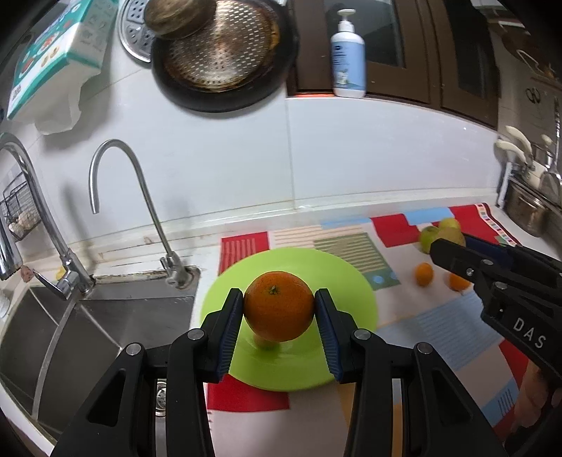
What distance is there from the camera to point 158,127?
286mm

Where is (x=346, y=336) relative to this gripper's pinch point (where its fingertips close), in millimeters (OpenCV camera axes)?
(26, 3, -56)

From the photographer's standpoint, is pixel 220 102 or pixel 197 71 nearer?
pixel 197 71

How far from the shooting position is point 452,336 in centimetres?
19.0

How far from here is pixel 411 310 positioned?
0.240 metres

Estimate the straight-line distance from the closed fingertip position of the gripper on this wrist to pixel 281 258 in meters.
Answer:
0.203

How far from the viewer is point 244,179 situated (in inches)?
14.33

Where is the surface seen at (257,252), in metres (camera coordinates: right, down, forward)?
(-0.035, 0.023, 0.364)

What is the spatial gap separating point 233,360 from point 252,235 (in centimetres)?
23.9

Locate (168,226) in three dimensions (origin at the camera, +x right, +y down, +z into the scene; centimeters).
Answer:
(-21.9, -2.5, 39.1)

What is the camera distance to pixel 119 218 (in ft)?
1.202

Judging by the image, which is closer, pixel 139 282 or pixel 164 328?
pixel 164 328

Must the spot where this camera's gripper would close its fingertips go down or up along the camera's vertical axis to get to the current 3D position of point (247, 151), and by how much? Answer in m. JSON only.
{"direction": "up", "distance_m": 0.180}

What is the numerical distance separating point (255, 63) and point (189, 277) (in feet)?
1.173

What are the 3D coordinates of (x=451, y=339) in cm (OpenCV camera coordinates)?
(22.2, 12.8, 18.7)

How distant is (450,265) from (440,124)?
1.370 ft

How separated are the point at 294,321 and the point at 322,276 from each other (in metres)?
0.202

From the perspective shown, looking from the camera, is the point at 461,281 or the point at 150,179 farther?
the point at 150,179

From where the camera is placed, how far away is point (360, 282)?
27.2 cm

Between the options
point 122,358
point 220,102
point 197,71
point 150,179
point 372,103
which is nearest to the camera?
point 122,358

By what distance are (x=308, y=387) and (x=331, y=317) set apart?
0.134 m

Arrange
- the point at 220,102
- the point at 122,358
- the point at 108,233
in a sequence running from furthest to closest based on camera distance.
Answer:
the point at 108,233 > the point at 220,102 > the point at 122,358

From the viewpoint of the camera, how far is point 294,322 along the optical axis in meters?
0.107

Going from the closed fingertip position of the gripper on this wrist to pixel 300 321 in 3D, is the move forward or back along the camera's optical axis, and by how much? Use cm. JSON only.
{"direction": "back", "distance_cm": 2.2}

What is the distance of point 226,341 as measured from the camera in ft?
0.250

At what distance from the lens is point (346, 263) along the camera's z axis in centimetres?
30.2

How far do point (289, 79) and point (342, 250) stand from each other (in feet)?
1.086
